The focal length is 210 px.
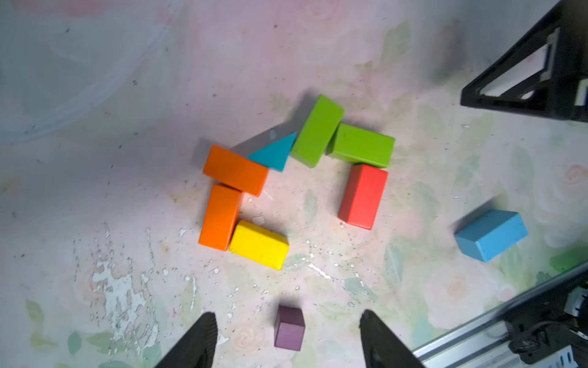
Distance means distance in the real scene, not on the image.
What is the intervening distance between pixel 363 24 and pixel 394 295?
0.966ft

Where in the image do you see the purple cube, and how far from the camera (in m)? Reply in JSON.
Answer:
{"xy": [288, 328], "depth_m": 0.217}

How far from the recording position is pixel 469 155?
24.3cm

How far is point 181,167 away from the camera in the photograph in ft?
0.733

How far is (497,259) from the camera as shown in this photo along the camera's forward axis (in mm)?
258

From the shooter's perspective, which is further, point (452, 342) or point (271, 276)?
point (452, 342)

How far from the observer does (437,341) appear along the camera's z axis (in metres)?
0.261

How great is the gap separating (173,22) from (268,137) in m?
0.144

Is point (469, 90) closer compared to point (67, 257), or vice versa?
point (469, 90)

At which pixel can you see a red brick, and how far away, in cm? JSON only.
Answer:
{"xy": [362, 196], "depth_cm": 21.0}

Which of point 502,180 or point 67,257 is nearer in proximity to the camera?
point 67,257

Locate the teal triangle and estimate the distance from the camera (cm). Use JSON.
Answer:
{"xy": [273, 154], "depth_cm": 20.1}

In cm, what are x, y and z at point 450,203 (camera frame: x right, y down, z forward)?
(19.4, 1.4, 24.7)

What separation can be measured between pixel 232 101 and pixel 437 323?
1.155 ft

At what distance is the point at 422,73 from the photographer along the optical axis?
23.2 cm

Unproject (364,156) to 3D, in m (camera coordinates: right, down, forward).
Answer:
(0.076, -0.032, 0.206)

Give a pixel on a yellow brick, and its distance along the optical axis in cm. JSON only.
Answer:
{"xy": [258, 245], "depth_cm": 20.9}

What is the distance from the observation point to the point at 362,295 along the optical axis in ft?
0.819

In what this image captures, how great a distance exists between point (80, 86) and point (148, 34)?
8.6cm

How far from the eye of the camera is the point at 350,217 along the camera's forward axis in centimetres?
21.2

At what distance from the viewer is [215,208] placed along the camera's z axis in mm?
202
